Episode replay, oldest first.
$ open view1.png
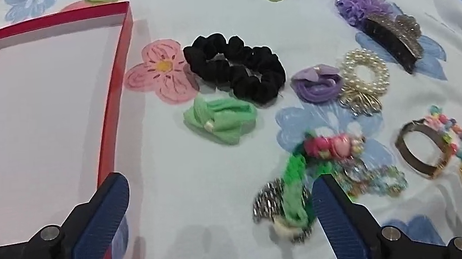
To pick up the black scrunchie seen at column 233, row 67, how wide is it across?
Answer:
5 cm
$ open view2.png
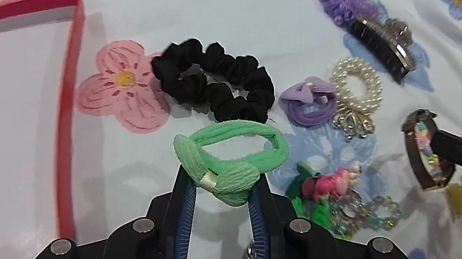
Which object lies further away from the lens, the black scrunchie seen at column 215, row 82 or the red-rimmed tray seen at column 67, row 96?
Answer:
the black scrunchie
